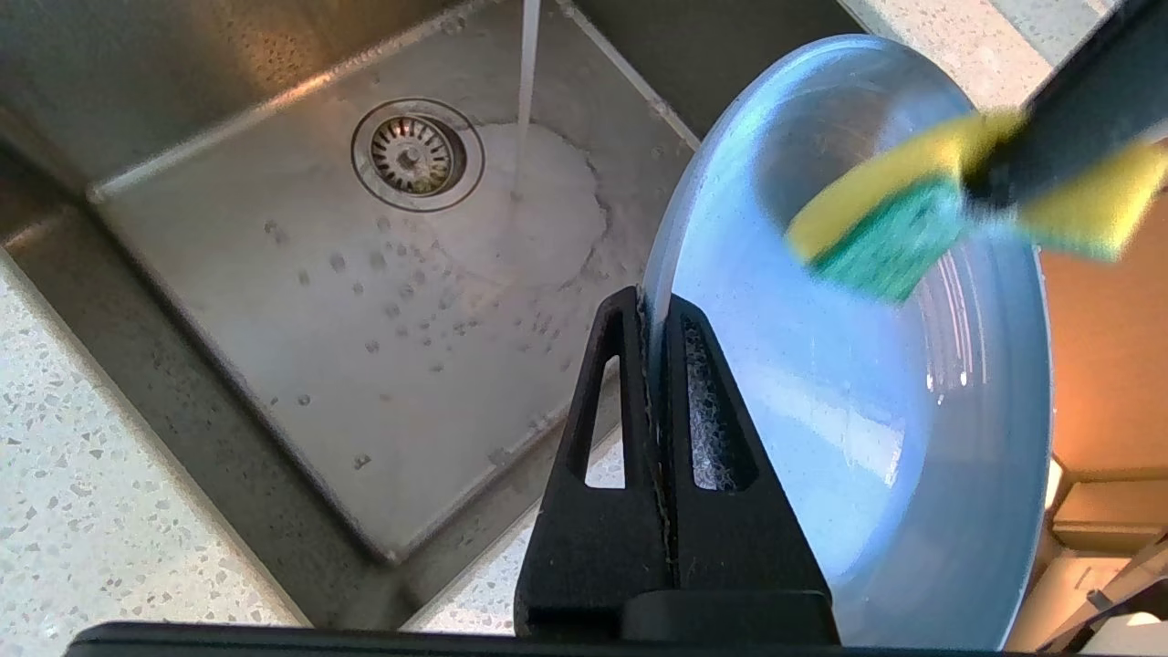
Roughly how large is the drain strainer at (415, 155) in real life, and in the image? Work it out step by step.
Real size: about 12.3 cm
Endpoints: (352, 155), (482, 155)
Size in pixels = 482 - 352 = 130 px
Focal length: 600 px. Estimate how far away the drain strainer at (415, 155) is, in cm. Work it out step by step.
Depth = focal length * real size / size in pixels = 600 * 12.3 / 130 = 56.8 cm
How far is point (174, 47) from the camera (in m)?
0.432
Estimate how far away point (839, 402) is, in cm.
19.5
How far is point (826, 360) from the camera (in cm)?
19.2
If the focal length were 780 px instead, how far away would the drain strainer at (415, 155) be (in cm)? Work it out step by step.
Depth = focal length * real size / size in pixels = 780 * 12.3 / 130 = 73.8 cm
